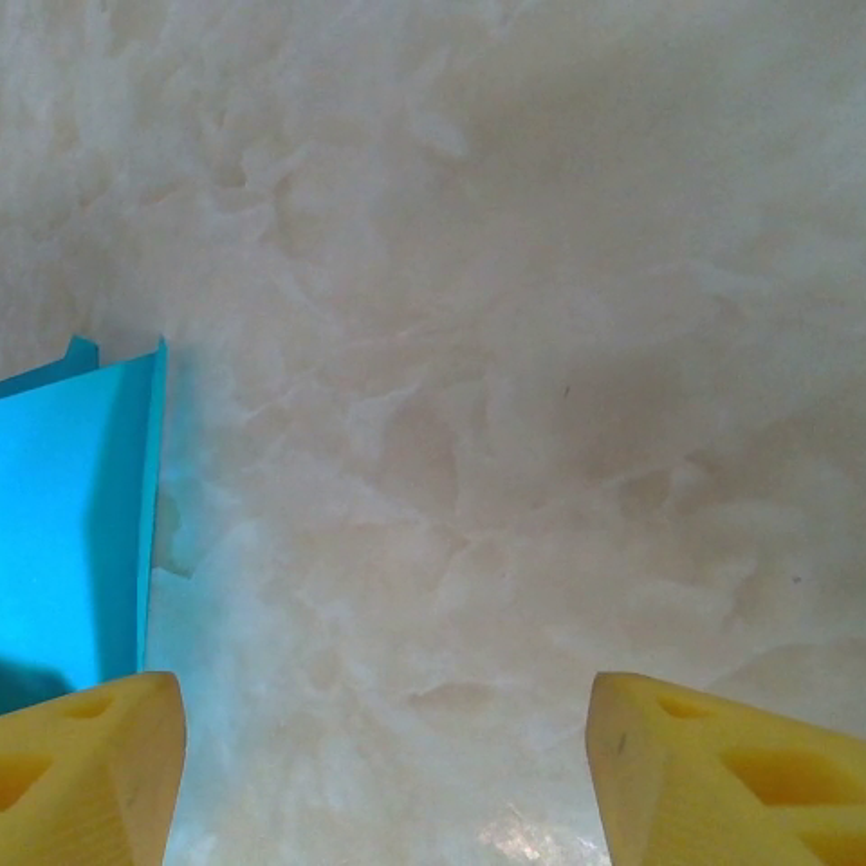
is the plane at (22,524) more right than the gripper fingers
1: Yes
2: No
2
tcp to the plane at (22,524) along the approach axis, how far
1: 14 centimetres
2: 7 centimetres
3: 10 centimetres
3
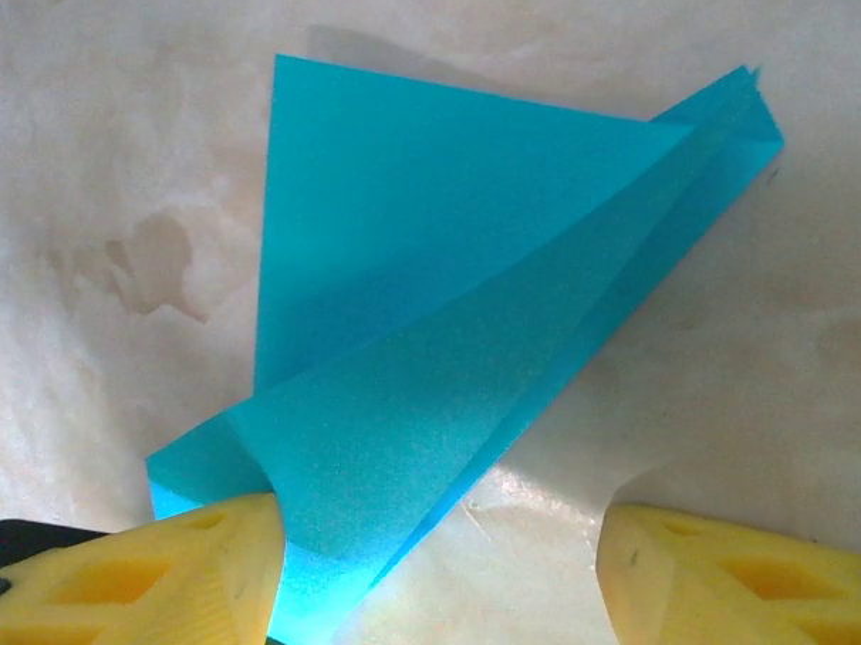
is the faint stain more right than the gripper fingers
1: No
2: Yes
1
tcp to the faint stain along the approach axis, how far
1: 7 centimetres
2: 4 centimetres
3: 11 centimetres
1
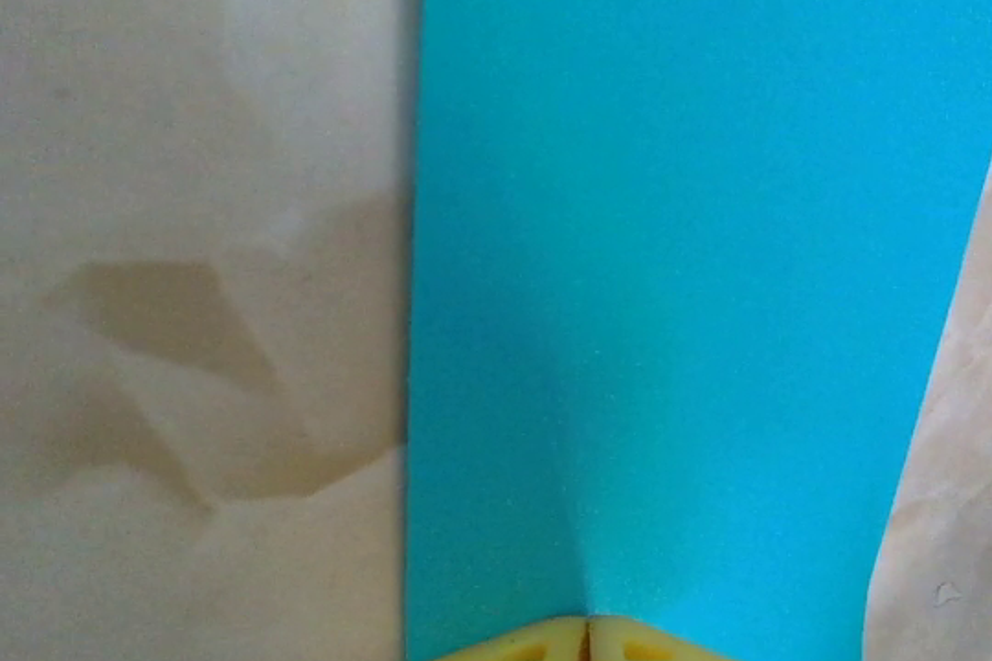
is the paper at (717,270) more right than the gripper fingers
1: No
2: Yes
2
